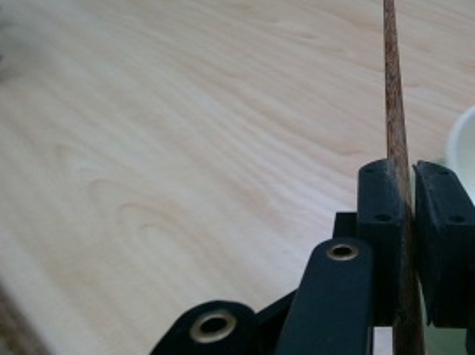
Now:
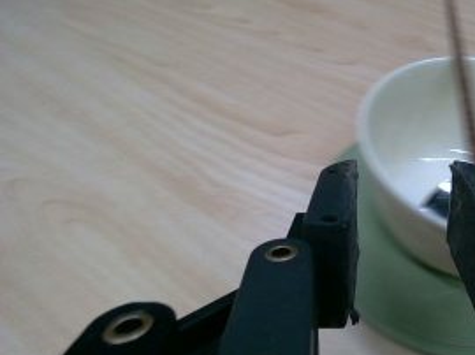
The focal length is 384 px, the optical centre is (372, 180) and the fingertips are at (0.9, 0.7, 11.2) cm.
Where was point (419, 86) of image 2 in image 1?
out of view
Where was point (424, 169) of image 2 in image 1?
out of view
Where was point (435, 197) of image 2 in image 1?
out of view
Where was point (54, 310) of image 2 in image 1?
[131, 314]
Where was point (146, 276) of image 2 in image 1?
[218, 289]
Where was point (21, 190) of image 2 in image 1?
[103, 192]
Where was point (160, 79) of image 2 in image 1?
[230, 90]
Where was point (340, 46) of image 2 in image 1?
[402, 67]
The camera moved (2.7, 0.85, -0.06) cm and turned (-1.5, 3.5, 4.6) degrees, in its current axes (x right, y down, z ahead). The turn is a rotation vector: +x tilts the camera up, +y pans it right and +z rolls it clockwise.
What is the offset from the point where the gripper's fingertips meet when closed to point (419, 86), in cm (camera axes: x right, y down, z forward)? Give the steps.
Match in image 1: out of view, so can't triangulate
Depth ≈ 20.6 cm
Right of the camera = (x - centre x) * depth / focal length = (419 - 372) * 20.6 / 384 = 2.5 cm
Down from the camera = (y - centre y) * depth / focal length = (86 - 180) * 20.6 / 384 = -5.0 cm
Offset = (right, down, depth) - fingertips = (2.5, -5.0, 20.6) - (0.9, 0.7, 11.2) = (1.6, -5.7, 9.4) cm
Is that point where the fingertips would close? no
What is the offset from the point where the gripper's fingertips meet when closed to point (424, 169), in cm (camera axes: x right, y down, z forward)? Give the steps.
Match in image 1: out of view, so can't triangulate
Depth ≈ 22.6 cm
Right of the camera = (x - centre x) * depth / focal length = (424 - 372) * 22.6 / 384 = 3.1 cm
Down from the camera = (y - centre y) * depth / focal length = (169 - 180) * 22.6 / 384 = -0.6 cm
Offset = (right, down, depth) - fingertips = (3.1, -0.6, 22.6) - (0.9, 0.7, 11.2) = (2.2, -1.3, 11.4) cm
Is that point where the fingertips would close? no
